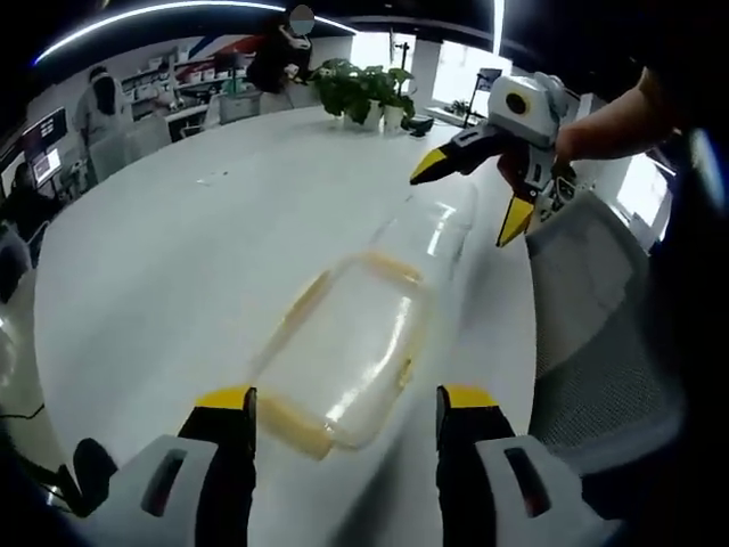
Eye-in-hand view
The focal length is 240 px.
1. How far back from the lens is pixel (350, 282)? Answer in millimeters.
~255 mm
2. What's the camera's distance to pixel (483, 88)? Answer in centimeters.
~212.9 cm
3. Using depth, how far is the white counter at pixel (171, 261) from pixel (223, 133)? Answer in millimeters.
~746 mm
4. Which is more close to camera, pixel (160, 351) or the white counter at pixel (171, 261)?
pixel (160, 351)
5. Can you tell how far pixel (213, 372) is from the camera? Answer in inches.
~6.5 in
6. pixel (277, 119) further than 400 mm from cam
yes
